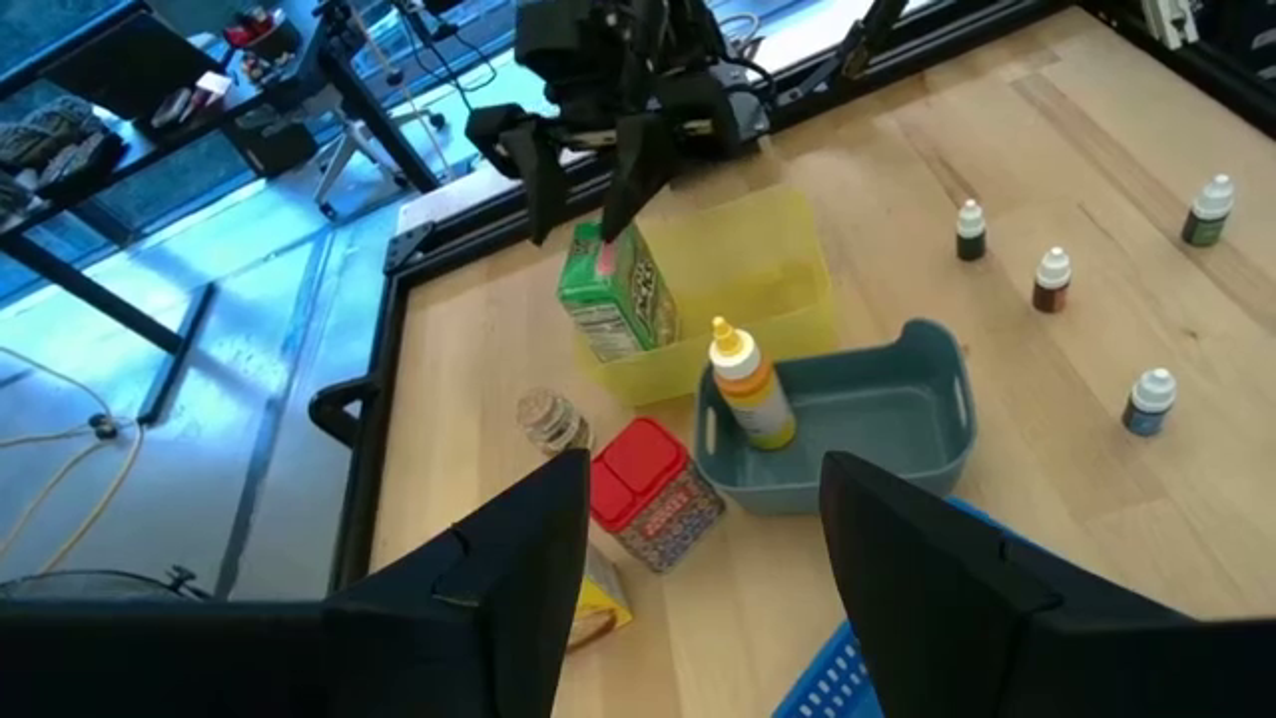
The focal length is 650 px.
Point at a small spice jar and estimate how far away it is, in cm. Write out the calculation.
Pixel: (555, 427)
Edge pixels: (535, 443), (573, 405)
Span in the image = √((573 − 535)² + (443 − 405)²) = 54 px
Physical span ≈ 3.9 cm
Distance from the camera = focal length × physical span / span in the image = 650 × 3.9 / 54 = 46.9 cm
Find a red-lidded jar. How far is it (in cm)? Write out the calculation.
Pixel: (658, 507)
Edge pixels: (613, 532), (689, 456)
Span in the image = √((689 − 613)² + (532 − 456)²) = 107 px
Physical span ≈ 6.0 cm
Distance from the camera = focal length × physical span / span in the image = 650 × 6.0 / 107 = 36.4 cm
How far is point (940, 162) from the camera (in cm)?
53.1
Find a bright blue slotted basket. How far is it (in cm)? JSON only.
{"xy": [822, 685], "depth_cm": 30.3}
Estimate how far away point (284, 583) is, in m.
1.721
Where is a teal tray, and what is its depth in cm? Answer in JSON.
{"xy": [884, 405], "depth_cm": 42.1}
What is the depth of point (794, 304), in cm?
50.1
